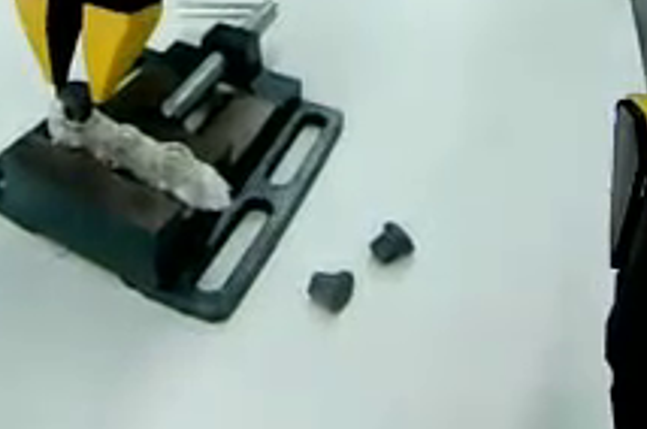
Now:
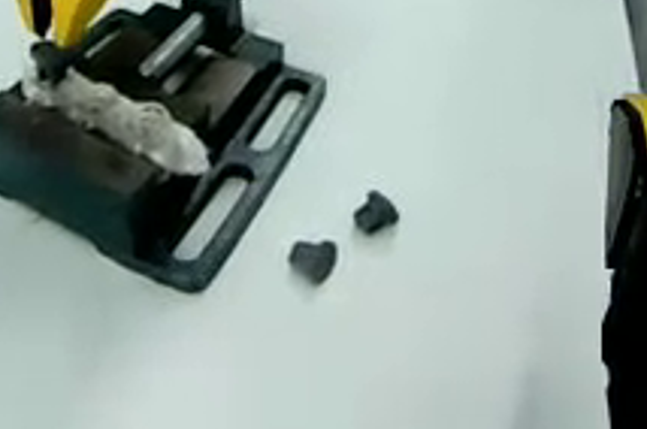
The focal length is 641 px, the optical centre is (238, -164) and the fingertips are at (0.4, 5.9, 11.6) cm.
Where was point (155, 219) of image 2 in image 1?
[179, 253]
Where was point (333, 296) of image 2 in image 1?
[350, 324]
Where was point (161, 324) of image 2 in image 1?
[184, 352]
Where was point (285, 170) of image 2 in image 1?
[303, 203]
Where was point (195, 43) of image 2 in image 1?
[215, 81]
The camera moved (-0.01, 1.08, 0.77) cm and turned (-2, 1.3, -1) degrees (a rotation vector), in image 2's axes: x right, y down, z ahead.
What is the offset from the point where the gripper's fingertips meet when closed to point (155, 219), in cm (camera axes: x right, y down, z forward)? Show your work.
Match in image 1: (179, 253)
Lens distortion: too large to triangulate
Estimated depth ≈ 21.1 cm
Right of the camera ≈ -3.2 cm
Down from the camera ≈ 14.6 cm
From the fingertips = (right, down, depth) - fingertips = (-3.2, 14.6, 21.1) - (0.4, 5.9, 11.6) = (-3.6, 8.7, 9.5) cm
Would the fingertips close on that exact spot? no
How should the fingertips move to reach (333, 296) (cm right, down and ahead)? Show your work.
Match in image 1: (350, 324)
Lens distortion: too large to triangulate
Estimated depth ≈ 19.8 cm
Right of the camera ≈ 3.6 cm
Down from the camera ≈ 17.7 cm
From the fingertips = (right, down, depth) - fingertips = (3.6, 17.7, 19.8) - (0.4, 5.9, 11.6) = (3.2, 11.8, 8.2) cm
Would the fingertips close on that exact spot? no
